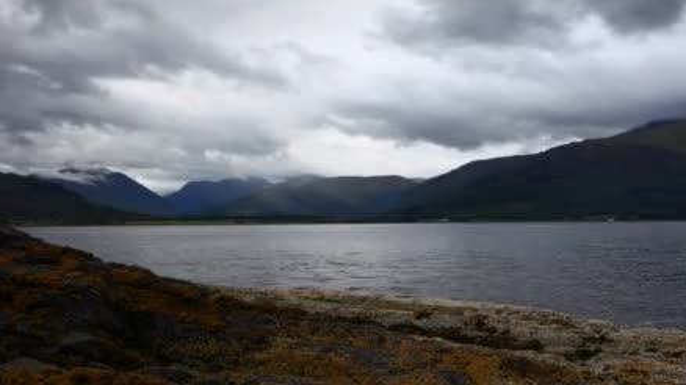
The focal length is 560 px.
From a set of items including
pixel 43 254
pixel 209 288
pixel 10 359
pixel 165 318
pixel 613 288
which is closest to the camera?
pixel 10 359

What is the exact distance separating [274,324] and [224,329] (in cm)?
391

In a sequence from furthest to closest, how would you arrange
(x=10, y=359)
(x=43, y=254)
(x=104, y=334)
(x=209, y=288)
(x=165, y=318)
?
1. (x=209, y=288)
2. (x=43, y=254)
3. (x=165, y=318)
4. (x=104, y=334)
5. (x=10, y=359)

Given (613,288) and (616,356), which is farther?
(613,288)

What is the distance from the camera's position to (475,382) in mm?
24032

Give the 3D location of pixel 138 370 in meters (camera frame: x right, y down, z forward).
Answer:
(-7.15, 6.27, 20.04)

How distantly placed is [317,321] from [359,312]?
842 cm

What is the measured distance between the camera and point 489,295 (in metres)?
63.8

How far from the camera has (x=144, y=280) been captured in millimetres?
34388

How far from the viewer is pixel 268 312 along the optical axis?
34.8 m

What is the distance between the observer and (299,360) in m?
25.2

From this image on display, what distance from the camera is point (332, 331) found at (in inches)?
1233

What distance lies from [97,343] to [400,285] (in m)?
55.8

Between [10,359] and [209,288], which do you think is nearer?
[10,359]

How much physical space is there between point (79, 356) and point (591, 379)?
2101 centimetres

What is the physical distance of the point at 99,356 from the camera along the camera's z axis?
1983 centimetres

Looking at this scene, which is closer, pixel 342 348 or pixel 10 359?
pixel 10 359

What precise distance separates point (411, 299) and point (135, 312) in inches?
1264

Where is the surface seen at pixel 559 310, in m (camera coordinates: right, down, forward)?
(20.86, 11.39, 52.47)

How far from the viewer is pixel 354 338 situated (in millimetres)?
30016

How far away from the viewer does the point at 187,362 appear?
75.1 ft

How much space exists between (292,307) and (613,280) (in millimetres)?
52392

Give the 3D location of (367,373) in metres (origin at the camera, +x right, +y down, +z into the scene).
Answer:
(1.10, 8.05, 24.70)
